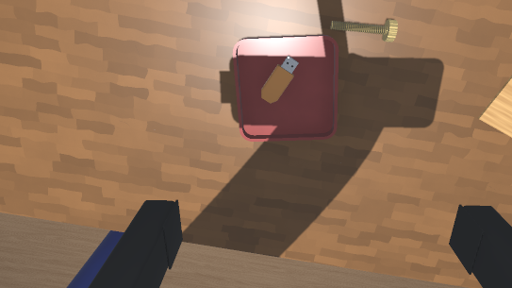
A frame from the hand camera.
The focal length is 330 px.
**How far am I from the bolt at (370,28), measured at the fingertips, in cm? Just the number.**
21.6

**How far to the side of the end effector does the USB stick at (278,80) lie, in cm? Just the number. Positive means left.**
1.6

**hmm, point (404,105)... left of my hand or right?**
right

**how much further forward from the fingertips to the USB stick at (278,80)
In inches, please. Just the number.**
7.9

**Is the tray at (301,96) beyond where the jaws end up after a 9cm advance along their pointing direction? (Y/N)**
Y

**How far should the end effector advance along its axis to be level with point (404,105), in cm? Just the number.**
21.1

